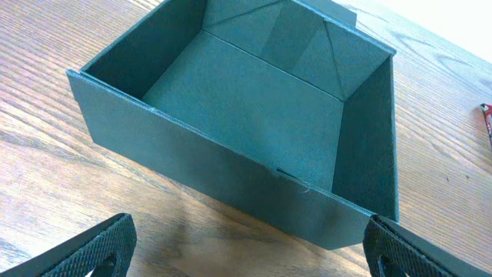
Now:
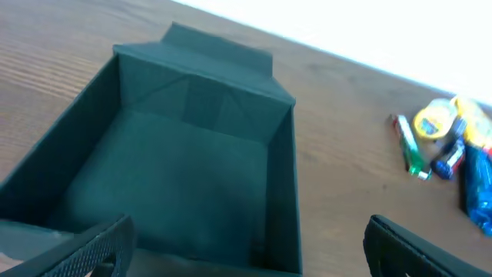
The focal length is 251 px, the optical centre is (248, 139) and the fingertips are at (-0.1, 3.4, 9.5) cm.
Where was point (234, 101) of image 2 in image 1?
[326, 39]
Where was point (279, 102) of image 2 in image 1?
[377, 49]
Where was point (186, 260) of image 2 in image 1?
[273, 170]
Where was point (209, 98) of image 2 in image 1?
[299, 31]
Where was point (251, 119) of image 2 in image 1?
[337, 65]
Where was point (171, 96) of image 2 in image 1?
[257, 23]
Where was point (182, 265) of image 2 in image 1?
[271, 174]
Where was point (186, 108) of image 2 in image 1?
[269, 40]
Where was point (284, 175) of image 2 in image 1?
[372, 125]
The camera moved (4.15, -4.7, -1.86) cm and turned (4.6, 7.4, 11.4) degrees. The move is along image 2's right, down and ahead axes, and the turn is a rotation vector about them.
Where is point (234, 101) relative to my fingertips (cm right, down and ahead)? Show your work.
Same point in image 1: (326, 39)
Lens distortion: small
Without the rotation = (326, 39) rotated by (-4.6, -7.4, -11.4) degrees = (272, 54)
Shift in y = 54 − 101 = -47 px
Pixels from centre = 54 − 139 = -85 px
Depth = (focal length × move down − pixels from centre × move ahead) / shift = (251 × (-4.7) − (-85) × (-1.86)) / (-47) = (-1179.7 − 158.1) / (-47) = -1337.8 / (-47) = 28.5 cm
Right of the camera = (x − centre x) × depth / focal length = (234 − 248) × 28.5 / 251 = -1.6 cm
Down from the camera = (y − centre y) × depth / focal length = (101 − 139) × 28.5 / 251 = -4.3 cm
Offset = (right, down, depth) − fingertips = (-1.6, -4.3, 28.5) − (-0.1, 3.4, 9.5) = (-1.5, -7.7, 19.0) cm
Would closing now pinch that exact spot? no
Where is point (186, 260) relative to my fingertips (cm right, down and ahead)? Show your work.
Same point in image 1: (273, 170)
Lens distortion: small
Without the rotation = (273, 170) rotated by (-4.6, -7.4, -11.4) degrees = (248, 188)
Shift in y = 188 − 260 = -72 px
Pixels from centre = 188 − 139 = 49 px
Depth = (focal length × move down − pixels from centre × move ahead) / shift = (251 × (-4.7) − 49 × (-1.86)) / (-72) = (-1179.7 − (-91.14)) / (-72) = -1088.56 / (-72) = 15.1 cm
Right of the camera = (x − centre x) × depth / focal length = (186 − 248) × 15.1 / 251 = -3.7 cm
Down from the camera = (y − centre y) × depth / focal length = (260 − 139) × 15.1 / 251 = 7.3 cm
Offset = (right, down, depth) − fingertips = (-3.7, 7.3, 15.1) − (-0.1, 3.4, 9.5) = (-3.6, 3.9, 5.6) cm
Would closing now pinch that exact spot? no
